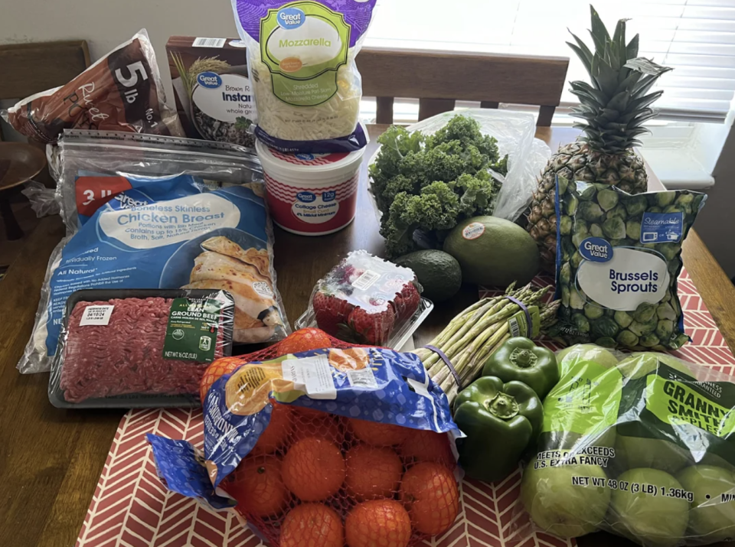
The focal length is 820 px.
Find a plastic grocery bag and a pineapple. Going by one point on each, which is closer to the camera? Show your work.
Plastic grocery bag: at (507, 144), depth ≈ 120.0 cm
Pineapple: at (599, 127), depth ≈ 98.1 cm
Comparison: 98.1 < 120.0
Answer: pineapple
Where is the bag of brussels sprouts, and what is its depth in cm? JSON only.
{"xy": [620, 265], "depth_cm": 92.8}
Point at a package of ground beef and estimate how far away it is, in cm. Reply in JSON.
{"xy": [138, 347], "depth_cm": 86.1}
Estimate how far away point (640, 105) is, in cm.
96.0
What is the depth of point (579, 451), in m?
0.770
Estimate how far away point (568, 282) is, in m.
0.952
